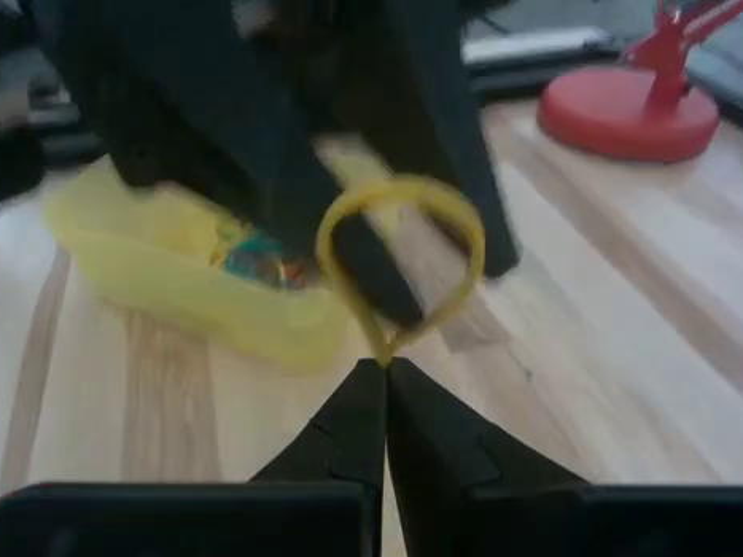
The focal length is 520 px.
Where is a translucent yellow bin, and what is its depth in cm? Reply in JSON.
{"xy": [280, 319], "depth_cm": 25.9}
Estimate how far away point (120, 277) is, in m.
0.301
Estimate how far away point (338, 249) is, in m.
0.094
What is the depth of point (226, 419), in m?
0.263
